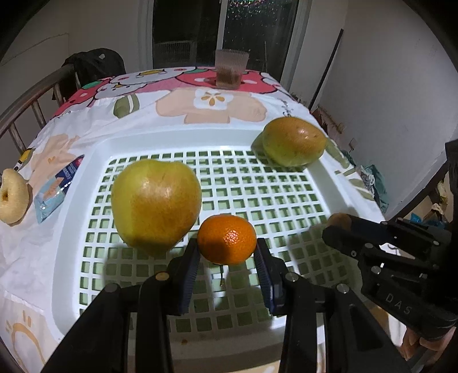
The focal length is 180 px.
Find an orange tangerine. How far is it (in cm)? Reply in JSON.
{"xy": [227, 240], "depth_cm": 9.8}
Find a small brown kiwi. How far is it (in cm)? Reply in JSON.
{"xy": [339, 221], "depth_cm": 13.2}
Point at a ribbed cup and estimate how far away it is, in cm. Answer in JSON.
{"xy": [231, 69], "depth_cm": 35.7}
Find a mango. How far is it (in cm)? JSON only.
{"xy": [293, 142], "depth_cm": 17.5}
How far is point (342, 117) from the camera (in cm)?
133.5
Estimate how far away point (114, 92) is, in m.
0.38
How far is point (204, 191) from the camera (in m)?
0.18
